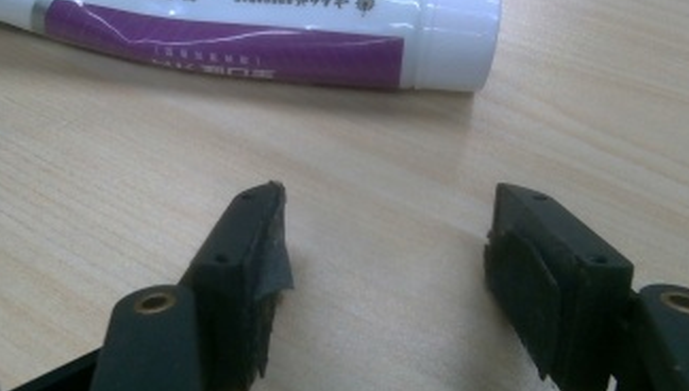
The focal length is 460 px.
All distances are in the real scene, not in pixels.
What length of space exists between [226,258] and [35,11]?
0.109 m

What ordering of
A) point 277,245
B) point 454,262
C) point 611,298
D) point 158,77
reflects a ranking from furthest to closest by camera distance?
point 158,77 → point 454,262 → point 277,245 → point 611,298

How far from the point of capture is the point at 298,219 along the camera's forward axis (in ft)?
0.390

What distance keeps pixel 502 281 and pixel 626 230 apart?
48 mm

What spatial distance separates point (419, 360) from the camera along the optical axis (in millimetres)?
102

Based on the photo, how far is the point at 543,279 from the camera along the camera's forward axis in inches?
2.90

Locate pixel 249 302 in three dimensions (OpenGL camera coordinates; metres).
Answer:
(-0.014, -0.016, -0.068)

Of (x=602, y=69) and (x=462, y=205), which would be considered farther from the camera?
(x=602, y=69)

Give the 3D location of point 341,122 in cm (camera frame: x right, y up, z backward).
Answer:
(-0.1, 2.1, -13.4)

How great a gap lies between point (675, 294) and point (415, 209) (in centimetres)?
6.4

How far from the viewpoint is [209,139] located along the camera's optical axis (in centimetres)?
13.1

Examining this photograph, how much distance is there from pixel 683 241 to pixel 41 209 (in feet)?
0.541

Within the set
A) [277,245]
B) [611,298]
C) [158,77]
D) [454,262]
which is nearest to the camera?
[611,298]

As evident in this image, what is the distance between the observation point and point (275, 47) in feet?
0.410

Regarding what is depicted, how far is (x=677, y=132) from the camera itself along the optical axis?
5.19 inches

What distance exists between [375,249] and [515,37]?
0.293 ft

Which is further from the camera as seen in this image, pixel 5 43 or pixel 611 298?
pixel 5 43

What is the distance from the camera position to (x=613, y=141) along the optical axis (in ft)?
0.428

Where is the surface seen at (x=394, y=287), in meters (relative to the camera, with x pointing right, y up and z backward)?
(0.012, -0.022, -0.110)

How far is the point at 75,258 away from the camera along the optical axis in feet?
0.374

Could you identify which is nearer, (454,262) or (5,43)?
(454,262)

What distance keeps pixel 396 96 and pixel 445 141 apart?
0.021 metres

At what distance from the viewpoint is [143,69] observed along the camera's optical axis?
14.5 cm
